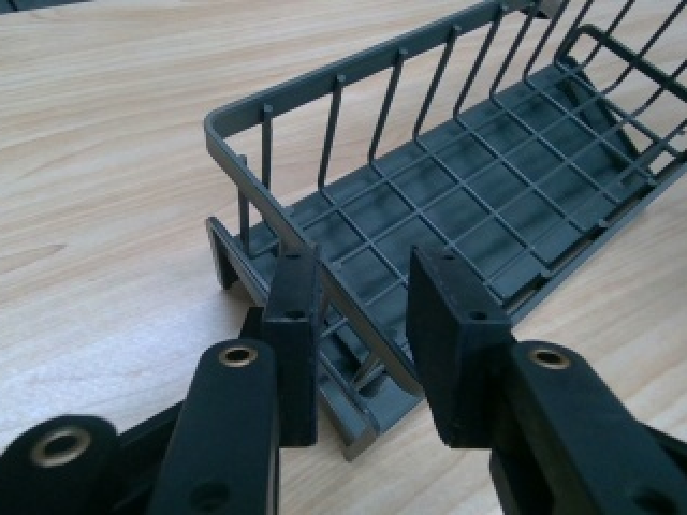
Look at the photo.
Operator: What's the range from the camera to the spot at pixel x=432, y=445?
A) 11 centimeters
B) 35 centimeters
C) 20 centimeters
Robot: C
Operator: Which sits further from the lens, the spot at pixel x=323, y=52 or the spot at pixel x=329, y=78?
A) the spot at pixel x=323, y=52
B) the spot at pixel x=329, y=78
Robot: A
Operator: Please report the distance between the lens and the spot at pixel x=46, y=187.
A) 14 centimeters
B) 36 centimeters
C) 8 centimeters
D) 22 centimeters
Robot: D
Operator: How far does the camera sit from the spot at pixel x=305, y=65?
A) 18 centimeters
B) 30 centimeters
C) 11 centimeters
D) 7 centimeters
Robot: B
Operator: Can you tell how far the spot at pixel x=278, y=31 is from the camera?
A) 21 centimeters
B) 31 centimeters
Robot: B
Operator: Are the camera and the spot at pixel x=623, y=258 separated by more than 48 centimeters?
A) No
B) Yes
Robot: A
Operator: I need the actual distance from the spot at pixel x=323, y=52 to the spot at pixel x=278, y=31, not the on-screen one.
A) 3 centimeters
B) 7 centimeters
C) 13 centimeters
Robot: A
